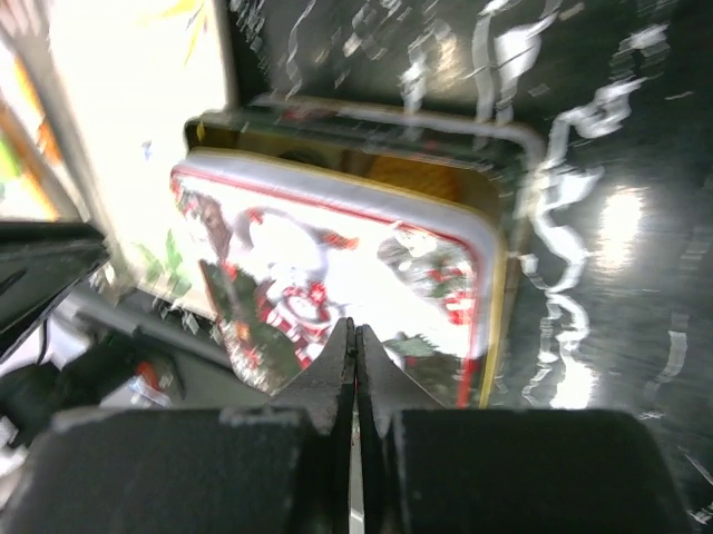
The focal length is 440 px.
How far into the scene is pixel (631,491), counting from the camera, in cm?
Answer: approximately 3.0cm
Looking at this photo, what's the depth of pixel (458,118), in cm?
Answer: approximately 20.3cm
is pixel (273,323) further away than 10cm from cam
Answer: yes
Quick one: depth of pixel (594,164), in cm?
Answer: approximately 18.3cm
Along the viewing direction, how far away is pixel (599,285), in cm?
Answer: approximately 20.6cm
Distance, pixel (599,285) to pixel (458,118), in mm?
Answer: approximately 104mm
